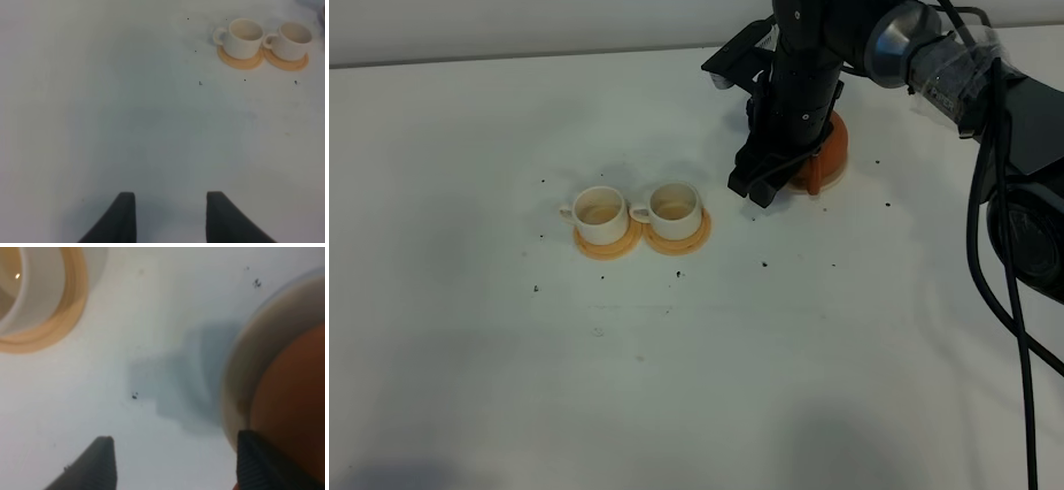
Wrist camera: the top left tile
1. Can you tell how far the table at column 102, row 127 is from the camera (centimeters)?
37.9
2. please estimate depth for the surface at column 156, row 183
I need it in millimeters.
342
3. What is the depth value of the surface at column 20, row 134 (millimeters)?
362
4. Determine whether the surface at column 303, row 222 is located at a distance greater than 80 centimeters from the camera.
no
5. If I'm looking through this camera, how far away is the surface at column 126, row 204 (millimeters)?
110
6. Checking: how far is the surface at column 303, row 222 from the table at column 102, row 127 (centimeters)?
25.1
